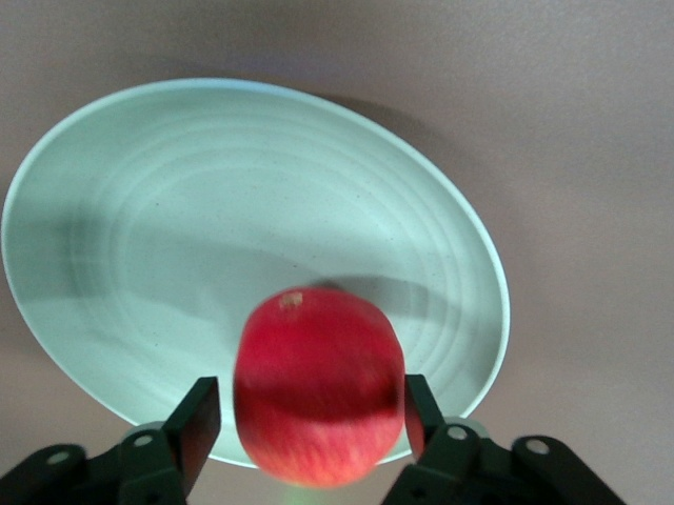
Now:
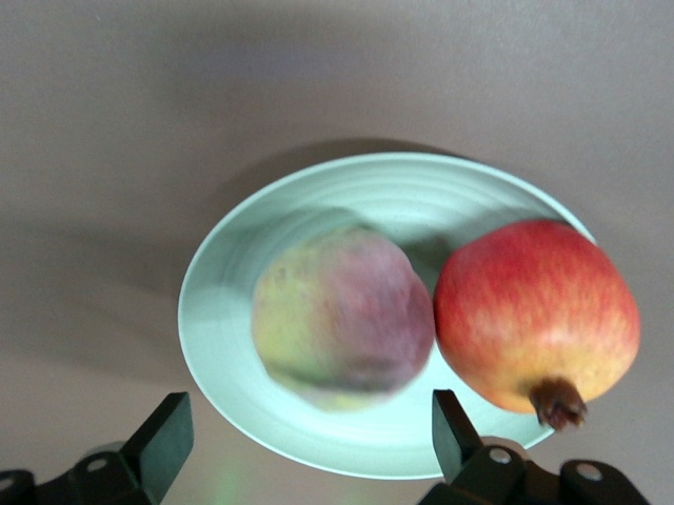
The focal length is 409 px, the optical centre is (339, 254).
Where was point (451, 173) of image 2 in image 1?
[293, 111]
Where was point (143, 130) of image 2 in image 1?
out of view
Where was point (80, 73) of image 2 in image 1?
out of view
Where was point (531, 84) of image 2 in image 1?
out of view
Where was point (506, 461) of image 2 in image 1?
on the gripper
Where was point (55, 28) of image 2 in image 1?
out of view
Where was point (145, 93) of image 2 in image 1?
out of view
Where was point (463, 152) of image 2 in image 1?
[313, 86]
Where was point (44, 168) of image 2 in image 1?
out of view
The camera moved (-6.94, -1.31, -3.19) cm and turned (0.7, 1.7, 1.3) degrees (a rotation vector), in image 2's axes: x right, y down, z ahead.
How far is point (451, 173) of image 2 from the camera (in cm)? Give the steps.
In image 1: (293, 111)
Lens distortion: small
Without the rotation = (293, 111) rotated by (-0.7, -1.7, -1.3) degrees = (278, 117)
Parallax in x = 278 - 451 = -173 px
Pixels from centre = 278 - 339 = -61 px
Depth = (focal length · move right - pixels from centre · move ahead) / parallax = (409 · (-6.94) - (-61) · (-3.19)) / (-173) = (-2838.46 - 194.59) / (-173) = -3033.05 / (-173) = 17.5 cm
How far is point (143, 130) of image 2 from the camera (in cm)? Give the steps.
In image 1: out of view, so can't triangulate
Depth ≈ 18.3 cm
